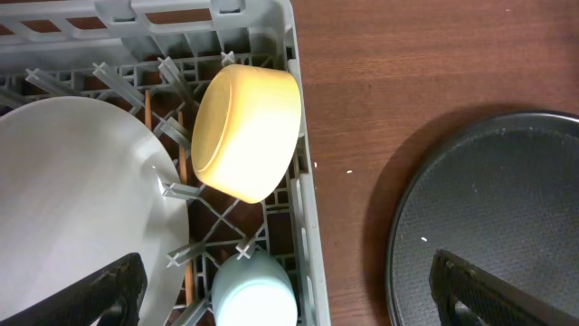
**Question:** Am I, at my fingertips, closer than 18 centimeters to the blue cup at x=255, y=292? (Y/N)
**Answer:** Y

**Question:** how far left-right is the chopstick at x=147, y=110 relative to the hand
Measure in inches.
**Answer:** Taken left-right from the claw, the chopstick at x=147, y=110 is located 6.1 inches to the left.

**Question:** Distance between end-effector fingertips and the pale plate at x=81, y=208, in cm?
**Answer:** The pale plate at x=81, y=208 is located 19.0 centimeters from the end effector's fingertips.

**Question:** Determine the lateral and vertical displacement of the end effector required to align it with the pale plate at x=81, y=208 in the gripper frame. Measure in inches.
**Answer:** The sideways and vertical offset from the gripper's axis to the pale plate at x=81, y=208 is 5.9 inches to the left and 2.0 inches down.

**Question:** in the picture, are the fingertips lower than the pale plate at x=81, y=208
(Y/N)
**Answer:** Y.

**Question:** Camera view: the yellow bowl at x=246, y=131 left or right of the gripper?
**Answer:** To reach the yellow bowl at x=246, y=131, the hand has to go left.

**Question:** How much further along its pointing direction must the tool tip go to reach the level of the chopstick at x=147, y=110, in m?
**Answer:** For the fingertips to be even with the chopstick at x=147, y=110, the arm must advance 0.239 meters.

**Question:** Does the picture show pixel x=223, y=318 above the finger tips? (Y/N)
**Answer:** N.

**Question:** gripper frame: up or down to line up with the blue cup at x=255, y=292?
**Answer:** In the gripper frame, pointing straight at the blue cup at x=255, y=292 requires the gripper to move down.

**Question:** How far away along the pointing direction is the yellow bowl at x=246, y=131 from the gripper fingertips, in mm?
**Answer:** The along-axis distance from the fingertips to the yellow bowl at x=246, y=131 works out to 118 millimeters.

